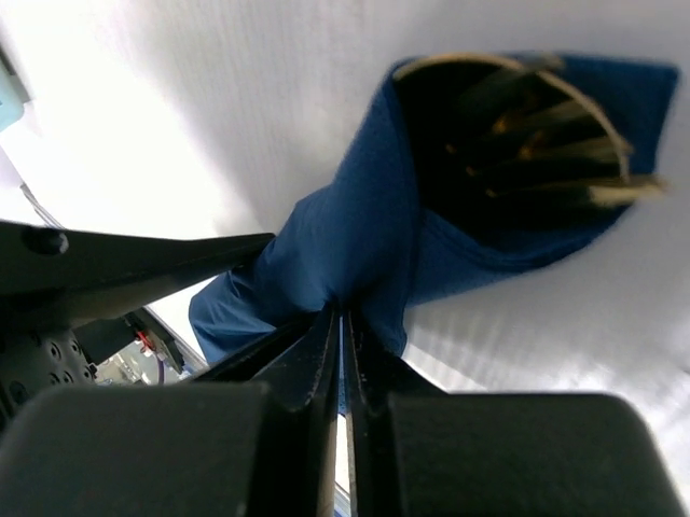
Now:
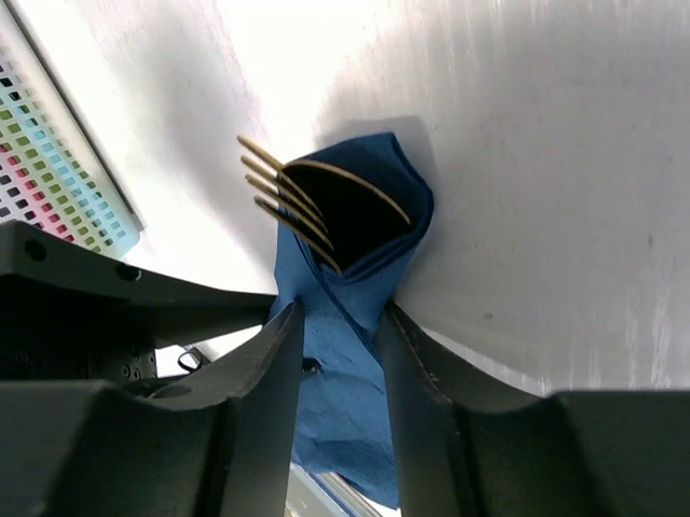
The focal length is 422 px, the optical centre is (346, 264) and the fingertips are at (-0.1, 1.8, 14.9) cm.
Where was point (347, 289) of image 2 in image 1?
[482, 278]
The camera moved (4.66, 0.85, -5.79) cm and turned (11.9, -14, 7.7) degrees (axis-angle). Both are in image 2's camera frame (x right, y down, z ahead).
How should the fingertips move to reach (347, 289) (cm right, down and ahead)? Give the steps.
Same point in image 1: (482, 278)
Lens distortion: small
Without the rotation = (482, 278) rotated by (-11.9, 14, -7.7) degrees = (621, 346)
Shift in x = 621 − 347 = 274 px
Pixels from centre = 621 − 346 = 275 px
Depth = (focal length × move right − pixels from centre × move ahead) / shift = (422 × 4.66 − 275 × (-5.79)) / 274 = (1966.52 − (-1592.25)) / 274 = 3558.77 / 274 = 13.0 cm
Right of the camera = (x − centre x) × depth / focal length = (347 − 346) × 13.0 / 422 = 0.0 cm
Down from the camera = (y − centre y) × depth / focal length = (289 − 264) × 13.0 / 422 = 0.8 cm
Offset = (right, down, depth) − fingertips = (0.0, 0.8, 13.0) − (-0.1, 1.8, 14.9) = (0.1, -1.0, -1.9) cm
Between the fingers? no
